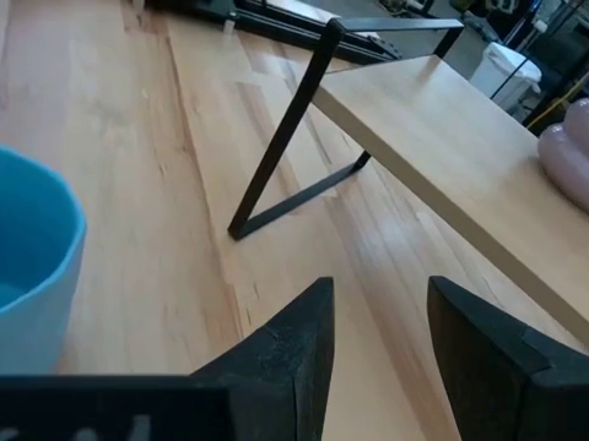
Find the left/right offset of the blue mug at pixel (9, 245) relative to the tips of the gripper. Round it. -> I'd say 18 centimeters to the left.
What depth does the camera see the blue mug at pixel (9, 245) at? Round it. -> 20 centimeters or so.
